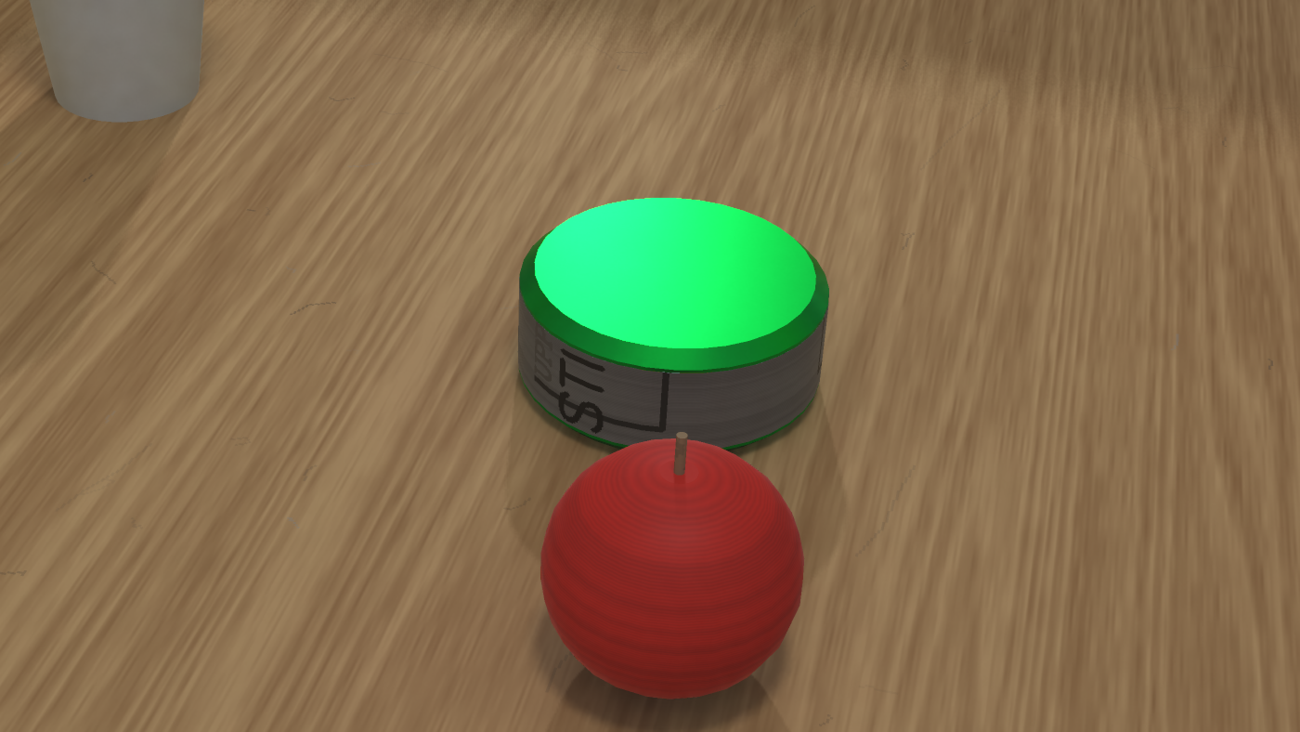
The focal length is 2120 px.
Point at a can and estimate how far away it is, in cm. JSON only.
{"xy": [671, 323], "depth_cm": 55.6}
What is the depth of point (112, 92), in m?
0.694
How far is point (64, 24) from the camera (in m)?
0.679
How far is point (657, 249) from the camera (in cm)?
58.6
